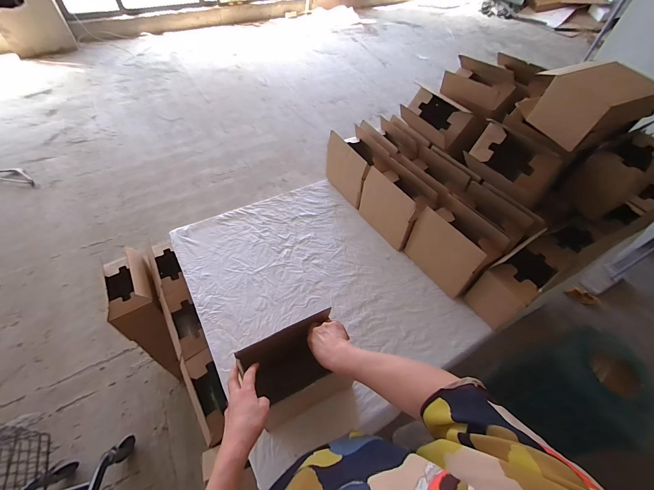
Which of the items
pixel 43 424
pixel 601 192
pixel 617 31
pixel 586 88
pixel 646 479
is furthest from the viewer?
pixel 617 31

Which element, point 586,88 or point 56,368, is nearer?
point 586,88

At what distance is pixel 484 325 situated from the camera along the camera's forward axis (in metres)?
0.862

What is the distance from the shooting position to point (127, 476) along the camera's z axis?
1207 mm

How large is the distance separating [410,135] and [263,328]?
0.882 metres

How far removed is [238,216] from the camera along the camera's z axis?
110.5 cm

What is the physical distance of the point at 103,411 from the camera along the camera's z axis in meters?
1.316

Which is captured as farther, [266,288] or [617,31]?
[617,31]

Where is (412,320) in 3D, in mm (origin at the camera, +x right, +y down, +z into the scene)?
(258, 226, 885)

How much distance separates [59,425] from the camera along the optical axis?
134.5 centimetres

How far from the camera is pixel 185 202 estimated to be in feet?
6.778

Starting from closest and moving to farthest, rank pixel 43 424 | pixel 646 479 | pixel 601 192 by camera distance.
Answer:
pixel 601 192, pixel 646 479, pixel 43 424

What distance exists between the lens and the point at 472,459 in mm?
288

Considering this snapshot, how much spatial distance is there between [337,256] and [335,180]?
0.329 meters

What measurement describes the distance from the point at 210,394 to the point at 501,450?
2.724 feet

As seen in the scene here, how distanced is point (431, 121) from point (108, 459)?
1713mm

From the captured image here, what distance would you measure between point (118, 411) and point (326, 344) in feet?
4.376

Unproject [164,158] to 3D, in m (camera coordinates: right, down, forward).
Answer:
(-1.312, -0.698, 2.374)

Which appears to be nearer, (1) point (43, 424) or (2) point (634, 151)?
(2) point (634, 151)

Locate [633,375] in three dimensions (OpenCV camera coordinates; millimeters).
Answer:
(991, 424, 951)

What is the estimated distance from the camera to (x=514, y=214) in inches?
34.40

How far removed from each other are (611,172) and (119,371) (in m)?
2.071

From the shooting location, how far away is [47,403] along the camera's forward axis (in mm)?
1378
